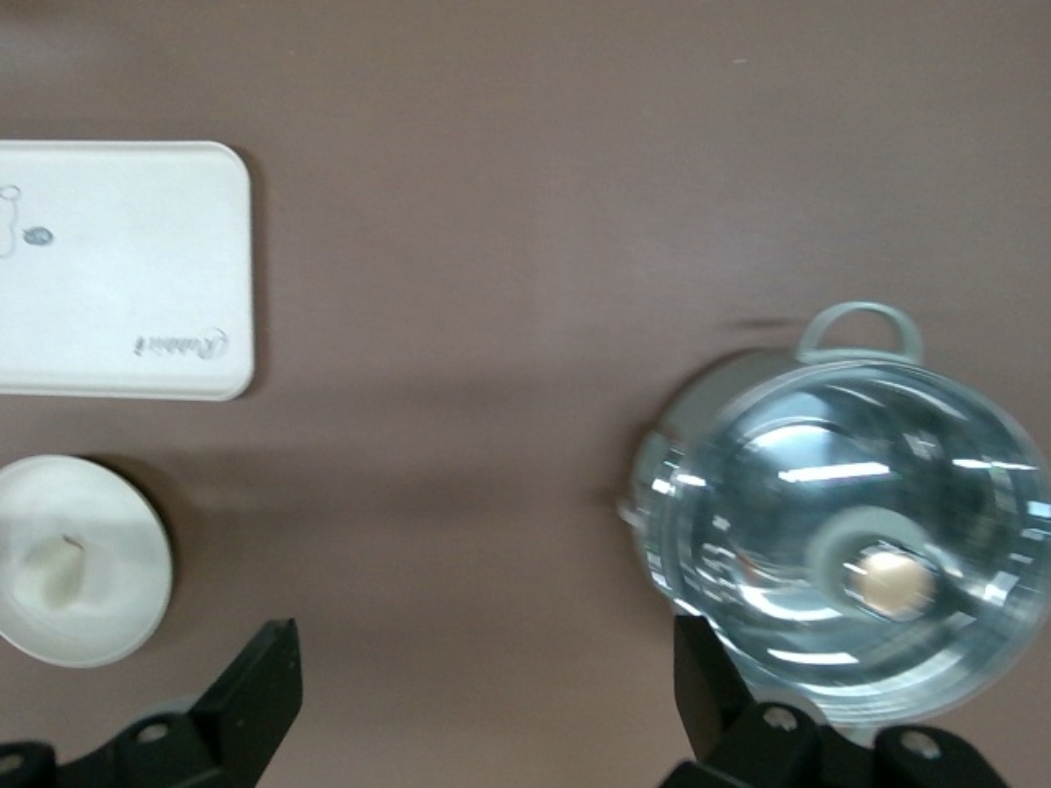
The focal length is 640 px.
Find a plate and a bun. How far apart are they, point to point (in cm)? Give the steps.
Plate: pixel (114, 573), depth ~ 58.6 cm
Bun: pixel (50, 573), depth ~ 58.6 cm
Offset in the image plane ~ 6.0 cm
Depth offset = 58.6 - 58.6 = 0.0 cm
Distance = sqrt(offset in the image plane**2 + depth offset**2) = sqrt(6.0**2 + 0.0**2) = 6.0 cm
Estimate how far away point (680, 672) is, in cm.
14.0
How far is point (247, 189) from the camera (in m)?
0.539
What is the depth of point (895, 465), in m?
0.478
